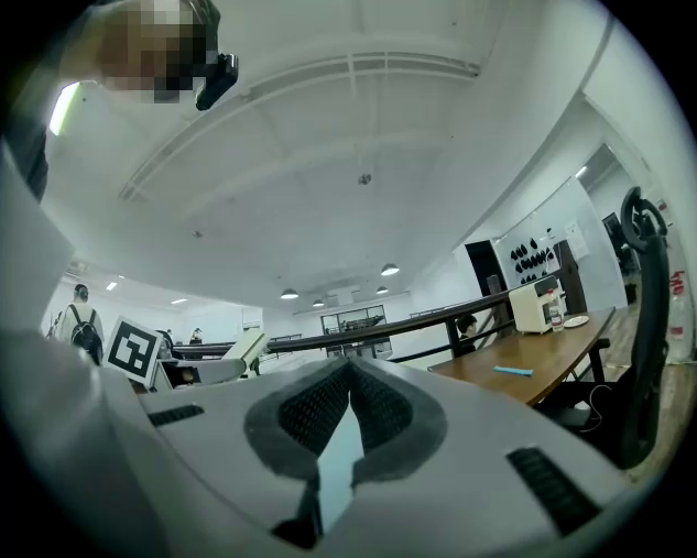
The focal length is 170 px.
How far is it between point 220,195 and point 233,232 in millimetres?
1011

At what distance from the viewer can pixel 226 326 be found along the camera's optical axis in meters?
5.22

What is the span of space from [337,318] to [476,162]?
6.80 meters

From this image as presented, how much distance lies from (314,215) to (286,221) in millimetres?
618

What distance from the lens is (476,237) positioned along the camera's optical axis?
10.993 ft

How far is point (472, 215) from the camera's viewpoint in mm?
2152

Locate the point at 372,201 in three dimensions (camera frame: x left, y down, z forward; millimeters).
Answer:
(-508, -1625, 3288)

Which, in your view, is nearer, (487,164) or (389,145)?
(487,164)

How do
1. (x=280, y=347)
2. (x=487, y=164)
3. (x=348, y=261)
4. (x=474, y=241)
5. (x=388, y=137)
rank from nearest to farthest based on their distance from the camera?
(x=280, y=347), (x=487, y=164), (x=388, y=137), (x=474, y=241), (x=348, y=261)

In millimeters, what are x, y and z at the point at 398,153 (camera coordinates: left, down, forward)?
(-803, -2047, 2264)

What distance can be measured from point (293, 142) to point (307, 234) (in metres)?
2.22

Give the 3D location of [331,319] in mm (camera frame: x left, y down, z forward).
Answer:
(725, 1788, 7140)

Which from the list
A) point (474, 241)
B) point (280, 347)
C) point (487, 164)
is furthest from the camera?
point (474, 241)

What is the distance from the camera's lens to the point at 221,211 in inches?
101.72

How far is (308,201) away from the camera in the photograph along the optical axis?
2993 millimetres

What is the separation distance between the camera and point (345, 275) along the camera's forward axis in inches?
245.51

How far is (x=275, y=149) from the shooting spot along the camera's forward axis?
188.6 cm

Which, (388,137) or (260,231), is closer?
(388,137)

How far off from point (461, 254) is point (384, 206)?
2.09 metres

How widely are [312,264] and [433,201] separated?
378.2cm

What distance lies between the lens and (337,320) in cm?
709.3

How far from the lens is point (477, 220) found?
6.862 feet
